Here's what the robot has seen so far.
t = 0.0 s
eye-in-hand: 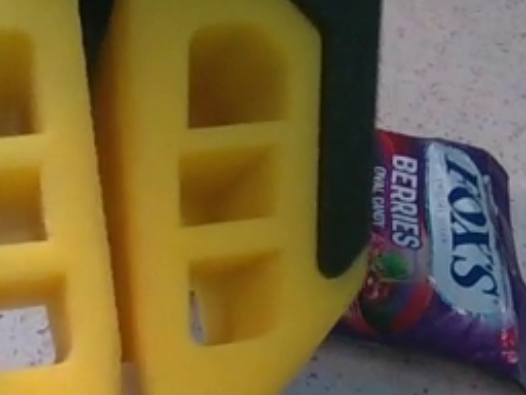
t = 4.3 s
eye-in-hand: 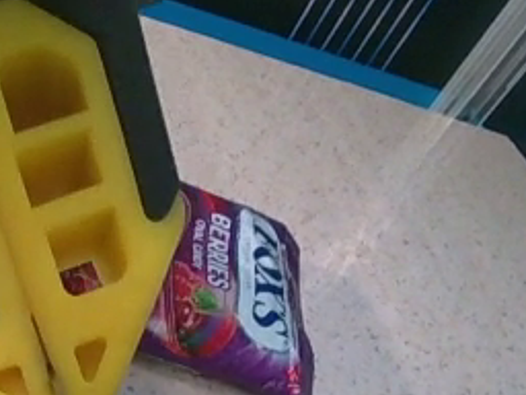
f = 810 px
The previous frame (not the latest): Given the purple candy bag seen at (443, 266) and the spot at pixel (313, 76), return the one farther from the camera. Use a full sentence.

From the camera's viewpoint, the farther of the purple candy bag seen at (443, 266) and the spot at pixel (313, 76) is the purple candy bag seen at (443, 266).

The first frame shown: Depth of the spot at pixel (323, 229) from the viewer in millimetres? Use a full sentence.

The spot at pixel (323, 229) sits 91 mm from the camera.

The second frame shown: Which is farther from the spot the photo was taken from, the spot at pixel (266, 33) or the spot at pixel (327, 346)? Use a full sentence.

Between the spot at pixel (327, 346) and the spot at pixel (266, 33), the one that lies farther from the camera is the spot at pixel (266, 33).

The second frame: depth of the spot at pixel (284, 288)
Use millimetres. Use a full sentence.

From the lens, the spot at pixel (284, 288) is about 398 mm away.

